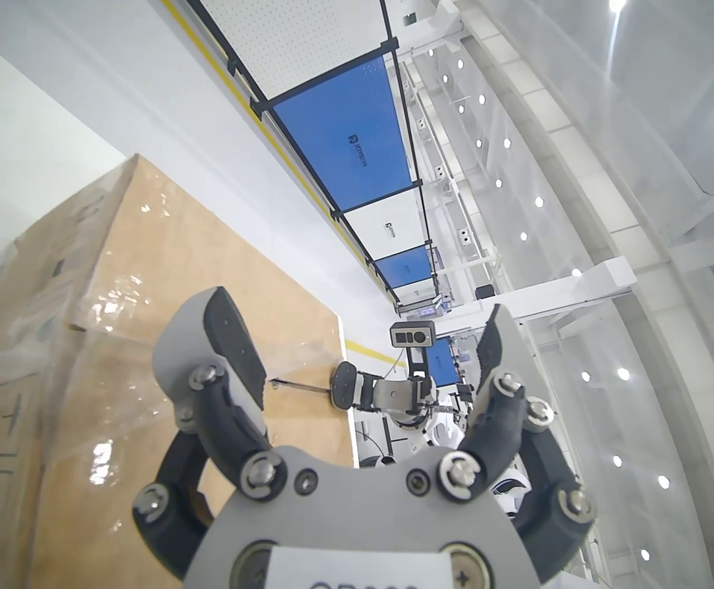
The box located at x=139, y=313 lies at roughly 0.13m from the camera.
In this image, pixel x=630, y=227 is behind pixel x=376, y=75 by roughly 2.07m.
In this photo, of pixel x=580, y=448 and pixel x=274, y=415, the more distant one is pixel x=580, y=448.
Pixel x=80, y=212 has a depth from the camera of 0.15m.
Depth-wise, of pixel x=126, y=32 and pixel x=234, y=104, the nearer is pixel x=126, y=32.
The vector from pixel x=80, y=212 to pixel x=126, y=32 has a length of 1.62m.
